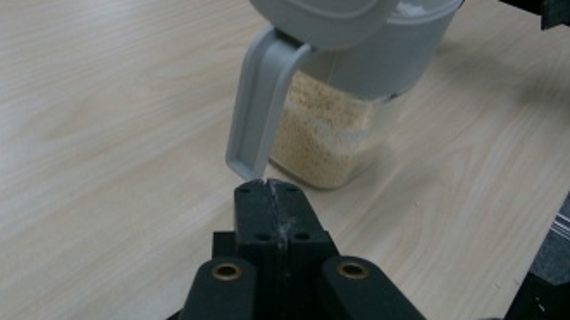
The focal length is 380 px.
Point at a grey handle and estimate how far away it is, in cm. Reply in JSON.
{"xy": [278, 54], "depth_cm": 15.5}
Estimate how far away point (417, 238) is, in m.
0.206
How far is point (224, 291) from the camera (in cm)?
6.9
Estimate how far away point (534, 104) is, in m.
0.311
